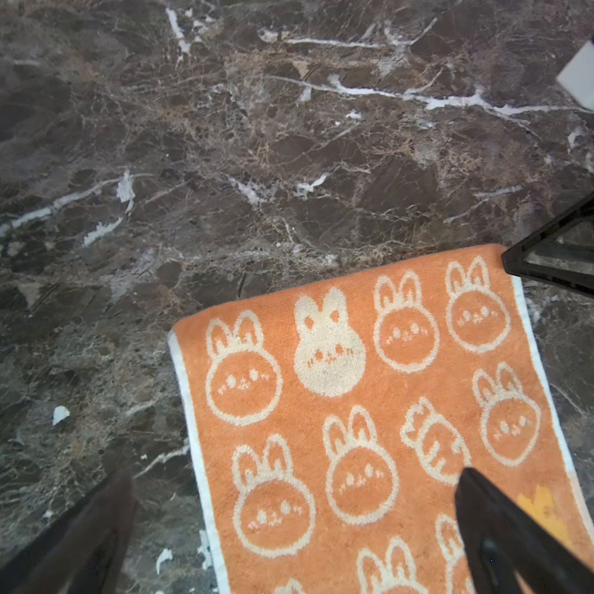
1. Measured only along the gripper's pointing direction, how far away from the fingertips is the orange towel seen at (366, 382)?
119 mm
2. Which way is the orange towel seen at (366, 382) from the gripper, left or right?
right
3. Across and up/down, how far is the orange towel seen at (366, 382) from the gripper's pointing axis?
right: 53 mm, then down: 65 mm
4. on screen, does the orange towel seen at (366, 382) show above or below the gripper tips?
above
